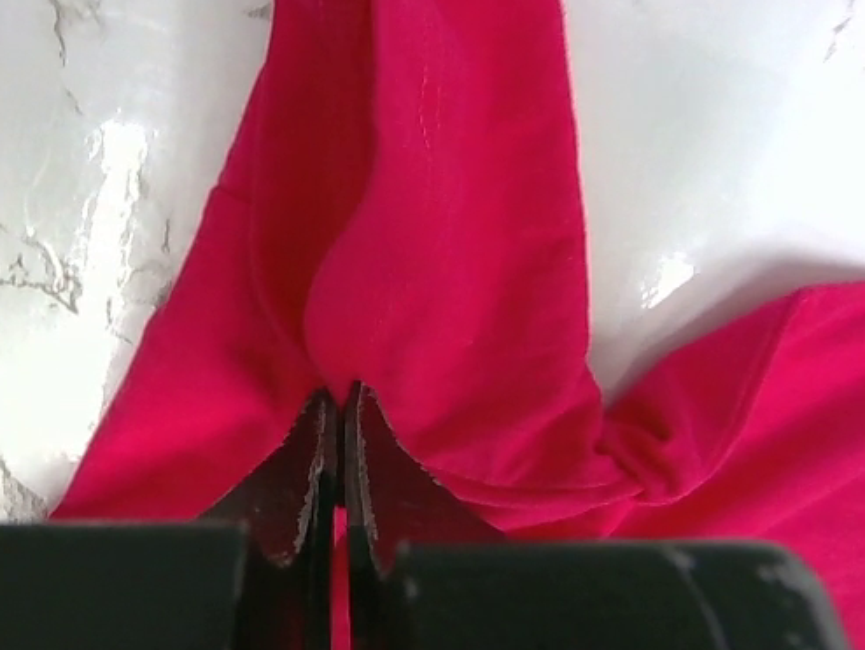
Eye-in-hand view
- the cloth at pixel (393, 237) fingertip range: 0.04 m
